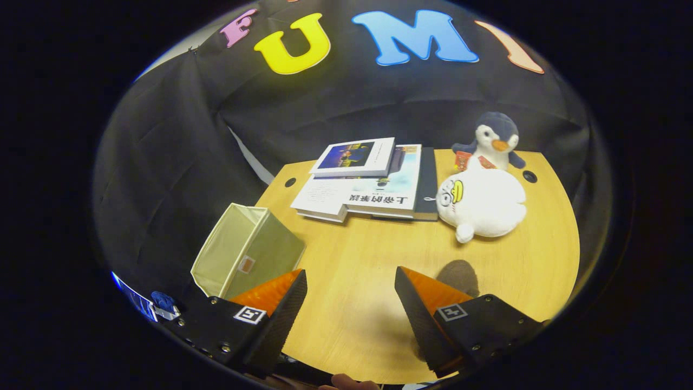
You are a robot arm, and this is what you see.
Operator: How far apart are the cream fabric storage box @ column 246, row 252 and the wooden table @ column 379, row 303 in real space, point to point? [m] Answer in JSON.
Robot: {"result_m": 0.279}
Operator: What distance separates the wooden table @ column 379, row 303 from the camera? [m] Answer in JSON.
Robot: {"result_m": 0.295}
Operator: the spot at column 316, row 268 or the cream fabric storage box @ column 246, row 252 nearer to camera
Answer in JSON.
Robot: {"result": "cream fabric storage box @ column 246, row 252"}
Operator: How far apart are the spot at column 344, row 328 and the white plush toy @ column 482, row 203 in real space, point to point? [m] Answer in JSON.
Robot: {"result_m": 0.382}
